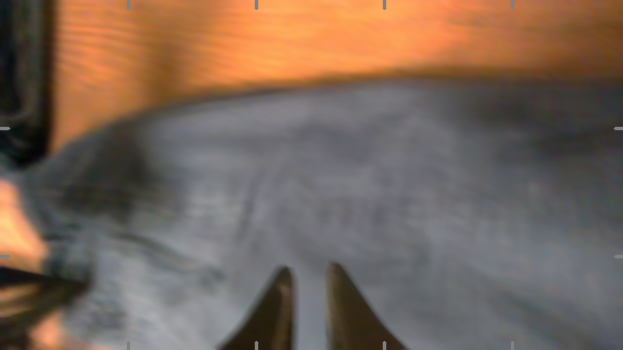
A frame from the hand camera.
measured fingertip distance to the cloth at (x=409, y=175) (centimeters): 12
